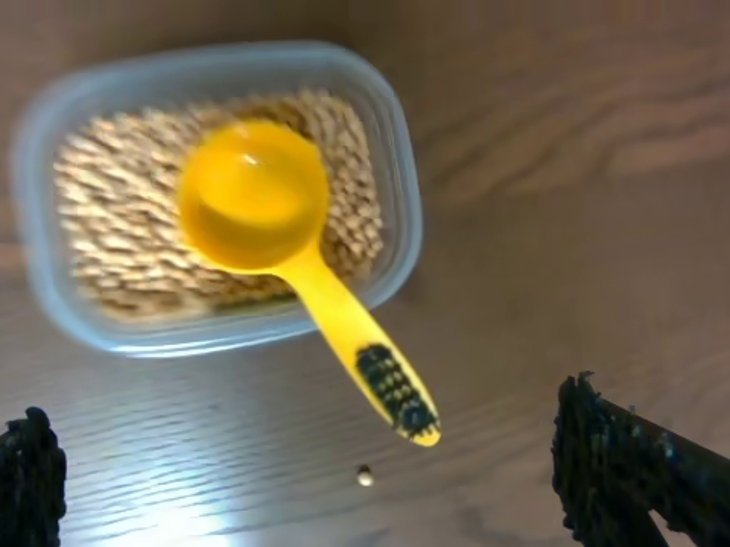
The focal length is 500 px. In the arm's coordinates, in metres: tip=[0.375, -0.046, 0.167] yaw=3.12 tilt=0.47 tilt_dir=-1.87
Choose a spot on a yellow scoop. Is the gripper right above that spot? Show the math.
Yellow scoop: at (254, 192)
Going straight down, the gripper lands at: (247, 338)
Offset right in the image ≈ -0.001 m
Offset up in the image ≈ 0.071 m
Image right, in the arm's axes = (cos(yaw), sin(yaw)) = (cos(3.12), sin(3.12)) = (-1.000, 0.022)
Image up, in the arm's axes = (-sin(yaw), cos(yaw)) = (-0.022, -1.000)
Move = offset right × image right + offset up × image up = -0.001 × (-1.000, 0.022) + 0.071 × (-0.022, -1.000) = (-0.001, -0.071) m
Target = tip + move = (0.375, -0.046) + (-0.001, -0.071) = (0.374, -0.117) m
Distance to move = √((-0.001)² + (-0.071)²) = 0.071 m
Lined up (within 0.02 m)? 0.071 ≥ 0.02, so no
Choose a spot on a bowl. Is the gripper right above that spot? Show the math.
Bowl: at (166, 81)
Going straight down, the gripper lands at: (247, 338)
Offset right in the image ≈ -0.037 m
Offset up in the image ≈ 0.114 m
Image right, in the arm's axes = (cos(yaw), sin(yaw)) = (cos(3.12), sin(3.12)) = (-1.000, 0.022)
Image up, in the arm's axes = (-sin(yaw), cos(yaw)) = (-0.022, -1.000)
Move = offset right × image right + offset up × image up = -0.037 × (-1.000, 0.022) + 0.114 × (-0.022, -1.000) = (0.034, -0.115) m
Target = tip + move = (0.375, -0.046) + (0.034, -0.115) = (0.409, -0.161) m
Distance to move = √(0.034² + (-0.115)²) = 0.120 m
Lined up (within 0.02 m)? 0.120 ≥ 0.02, so no
